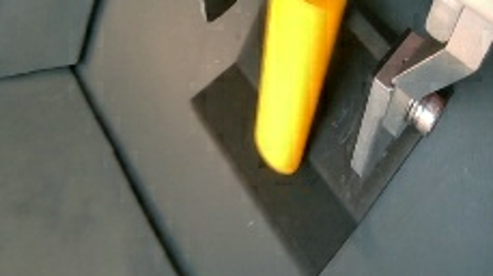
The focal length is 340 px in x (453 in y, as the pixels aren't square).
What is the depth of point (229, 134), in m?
0.22
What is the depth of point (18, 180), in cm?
32.8
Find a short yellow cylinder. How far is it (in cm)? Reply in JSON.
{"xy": [306, 1], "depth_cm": 12.9}
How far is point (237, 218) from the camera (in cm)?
26.3
